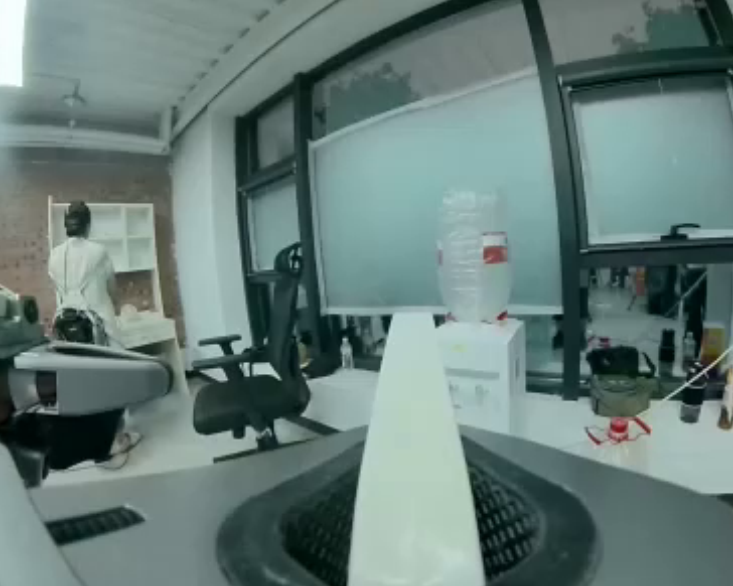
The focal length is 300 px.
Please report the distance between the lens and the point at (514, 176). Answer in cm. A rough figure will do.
Approx. 130 centimeters.
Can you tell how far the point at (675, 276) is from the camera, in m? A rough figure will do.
Approx. 0.99 meters.
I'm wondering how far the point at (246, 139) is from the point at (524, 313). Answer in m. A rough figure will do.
Approx. 2.85 meters.
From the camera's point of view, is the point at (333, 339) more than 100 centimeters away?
Yes.
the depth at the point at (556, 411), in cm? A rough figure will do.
Approx. 116 centimeters.
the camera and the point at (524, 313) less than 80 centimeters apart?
No.
